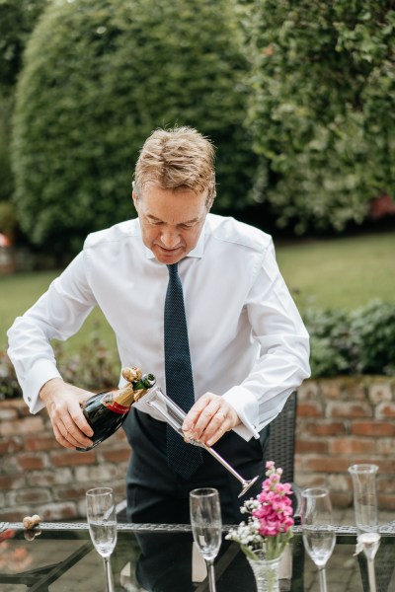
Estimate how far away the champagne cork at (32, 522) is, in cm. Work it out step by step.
Edges: (22, 521), (41, 521)
Real size ≈ 5.6 cm
Apparent size = 41 - 22 = 19 px
Focal length ≈ 890 px
Distance from the camera = focal length × real size / apparent size = 890 × 5.6 / 19 = 262.3 cm
